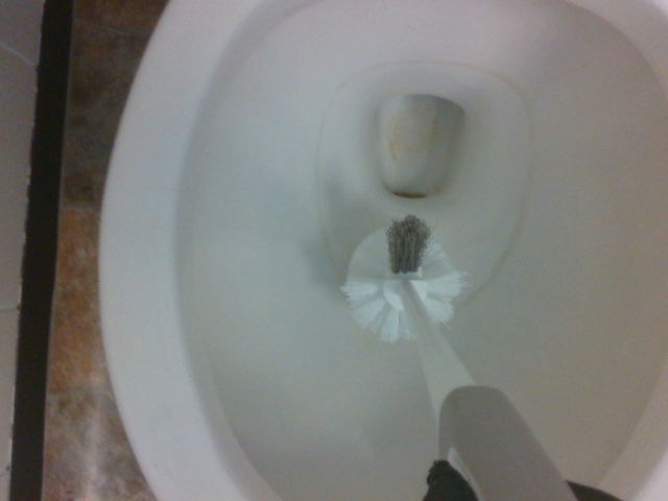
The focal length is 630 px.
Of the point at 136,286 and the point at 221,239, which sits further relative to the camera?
the point at 221,239

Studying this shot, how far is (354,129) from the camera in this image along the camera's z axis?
52.0 centimetres

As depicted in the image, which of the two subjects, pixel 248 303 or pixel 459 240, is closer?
pixel 248 303

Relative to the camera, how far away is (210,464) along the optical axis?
30.9 centimetres

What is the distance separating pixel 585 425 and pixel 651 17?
23.4 centimetres

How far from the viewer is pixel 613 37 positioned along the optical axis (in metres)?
0.373

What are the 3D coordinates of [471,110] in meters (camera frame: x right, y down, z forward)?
(0.116, -0.115, 0.544)

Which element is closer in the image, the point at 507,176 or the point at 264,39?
the point at 264,39

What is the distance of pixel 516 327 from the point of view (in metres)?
0.445

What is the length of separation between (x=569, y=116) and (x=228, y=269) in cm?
25.7

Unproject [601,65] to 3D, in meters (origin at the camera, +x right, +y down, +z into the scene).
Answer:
(0.166, -0.111, 0.397)

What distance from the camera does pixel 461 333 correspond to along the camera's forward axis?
464 mm

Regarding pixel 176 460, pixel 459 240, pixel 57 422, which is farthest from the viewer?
pixel 57 422

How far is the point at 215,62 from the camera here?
12.85 inches

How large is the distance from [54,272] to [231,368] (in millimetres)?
427

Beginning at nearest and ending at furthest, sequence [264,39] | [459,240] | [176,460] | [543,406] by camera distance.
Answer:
[176,460], [264,39], [543,406], [459,240]

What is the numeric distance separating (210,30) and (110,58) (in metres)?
0.470

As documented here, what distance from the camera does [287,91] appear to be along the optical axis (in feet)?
1.396

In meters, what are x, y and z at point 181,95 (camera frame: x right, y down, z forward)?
(-0.077, -0.074, 0.316)

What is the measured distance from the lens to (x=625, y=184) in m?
0.401

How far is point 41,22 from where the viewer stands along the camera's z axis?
67.0 cm

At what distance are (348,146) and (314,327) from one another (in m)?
0.156

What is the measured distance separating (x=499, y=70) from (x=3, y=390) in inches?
22.13
